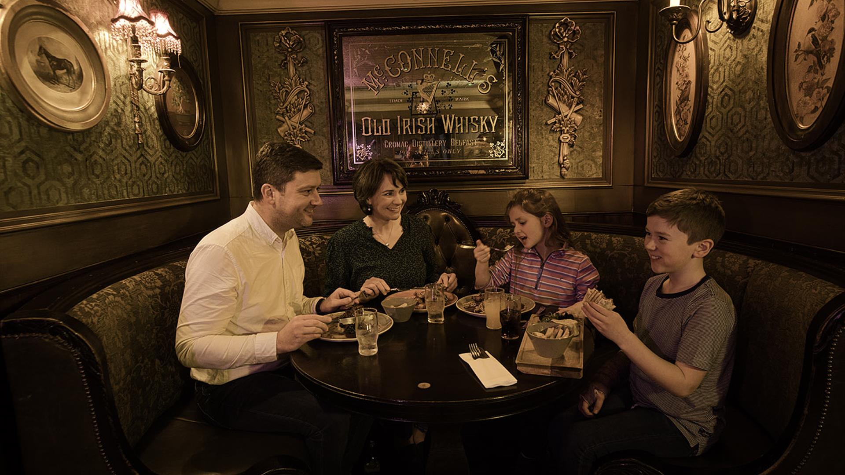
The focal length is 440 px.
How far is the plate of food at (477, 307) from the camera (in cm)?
198.2
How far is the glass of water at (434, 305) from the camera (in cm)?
182.0
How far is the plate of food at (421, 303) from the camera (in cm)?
205.3
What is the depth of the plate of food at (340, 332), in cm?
173.1
